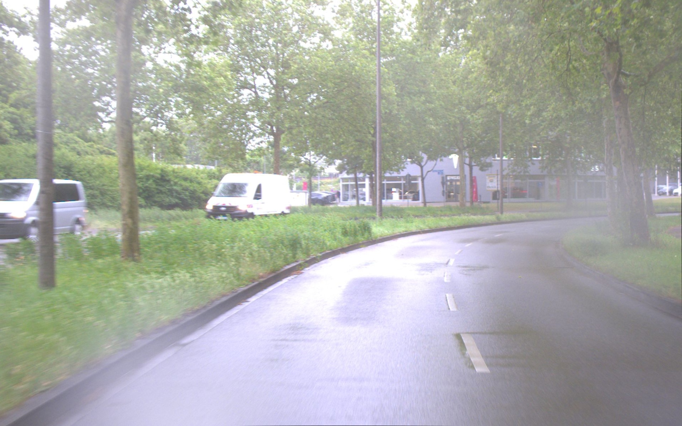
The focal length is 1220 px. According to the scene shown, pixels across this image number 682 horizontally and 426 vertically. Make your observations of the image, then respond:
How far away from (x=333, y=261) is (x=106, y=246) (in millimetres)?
6629

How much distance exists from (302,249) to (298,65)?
44660mm

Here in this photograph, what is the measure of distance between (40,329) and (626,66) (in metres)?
25.6

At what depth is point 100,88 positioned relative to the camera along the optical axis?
55.0m

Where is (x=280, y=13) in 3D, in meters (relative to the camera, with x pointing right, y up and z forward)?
(-3.18, 10.52, 65.88)

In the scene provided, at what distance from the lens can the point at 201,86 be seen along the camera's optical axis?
177 feet

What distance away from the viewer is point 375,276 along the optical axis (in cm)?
2245

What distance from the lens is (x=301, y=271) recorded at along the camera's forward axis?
23489mm

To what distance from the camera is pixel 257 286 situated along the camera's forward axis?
18373mm

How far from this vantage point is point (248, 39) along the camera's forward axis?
66138mm

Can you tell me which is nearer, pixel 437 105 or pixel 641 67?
pixel 641 67

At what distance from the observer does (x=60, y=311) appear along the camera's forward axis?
1215 cm

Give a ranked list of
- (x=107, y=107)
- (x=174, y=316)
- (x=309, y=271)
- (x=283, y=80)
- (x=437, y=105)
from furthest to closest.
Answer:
1. (x=437, y=105)
2. (x=283, y=80)
3. (x=107, y=107)
4. (x=309, y=271)
5. (x=174, y=316)

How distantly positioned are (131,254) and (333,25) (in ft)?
169

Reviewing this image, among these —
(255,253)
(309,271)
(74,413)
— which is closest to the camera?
(74,413)

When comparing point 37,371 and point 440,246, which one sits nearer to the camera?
point 37,371

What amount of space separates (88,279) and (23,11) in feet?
79.2

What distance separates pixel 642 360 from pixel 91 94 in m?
42.9

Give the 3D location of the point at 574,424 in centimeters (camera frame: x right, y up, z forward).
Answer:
(162, -147, 833)

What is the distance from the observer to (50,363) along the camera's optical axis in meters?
9.08

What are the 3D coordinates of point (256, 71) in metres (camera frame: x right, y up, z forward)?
(-4.55, 7.58, 67.44)

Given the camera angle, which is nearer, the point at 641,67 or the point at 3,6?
the point at 641,67

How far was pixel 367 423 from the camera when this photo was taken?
8.24 metres
